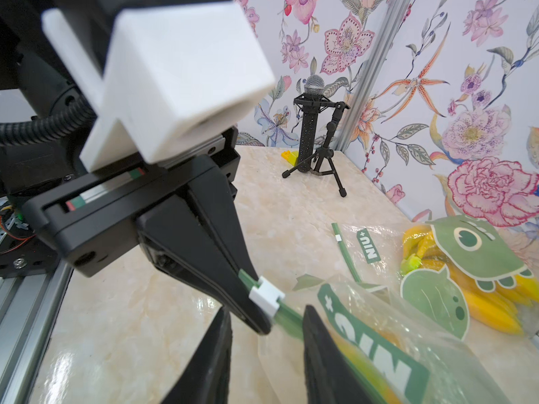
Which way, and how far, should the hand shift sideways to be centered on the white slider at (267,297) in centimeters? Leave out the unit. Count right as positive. -0.2
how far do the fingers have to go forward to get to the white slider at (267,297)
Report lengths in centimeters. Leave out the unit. 1.1
